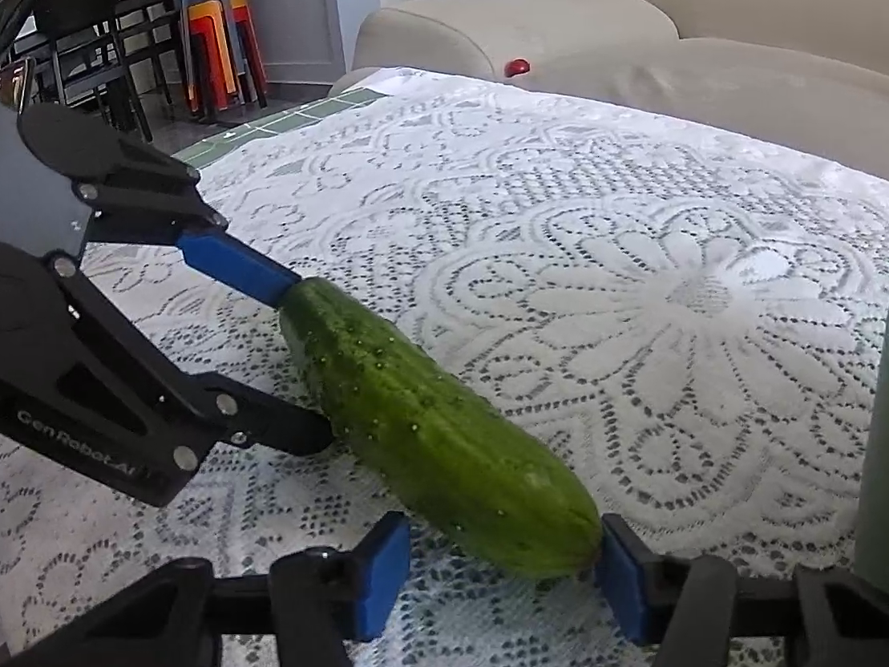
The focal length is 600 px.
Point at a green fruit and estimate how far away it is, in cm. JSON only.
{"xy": [457, 463], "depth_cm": 13.4}
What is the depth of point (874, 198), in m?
0.366
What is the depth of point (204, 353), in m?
0.251
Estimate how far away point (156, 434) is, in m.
0.130
